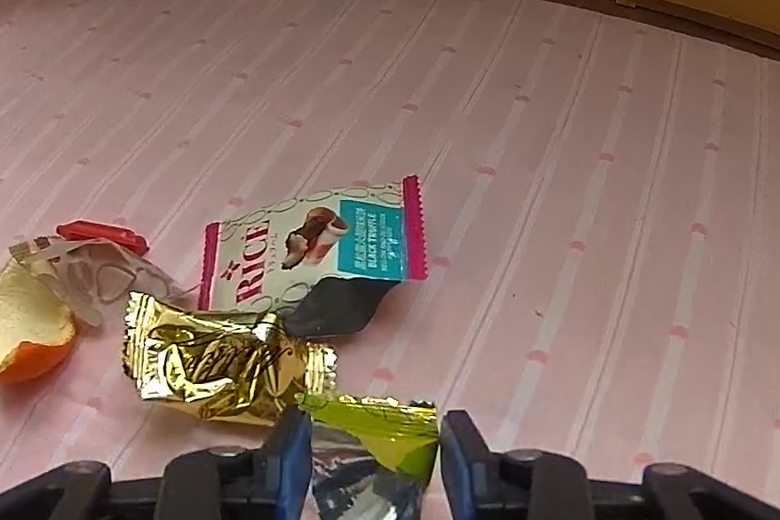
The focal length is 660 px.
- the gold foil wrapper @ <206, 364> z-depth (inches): 8
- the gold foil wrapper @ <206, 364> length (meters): 0.07
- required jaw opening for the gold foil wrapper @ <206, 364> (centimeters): 3
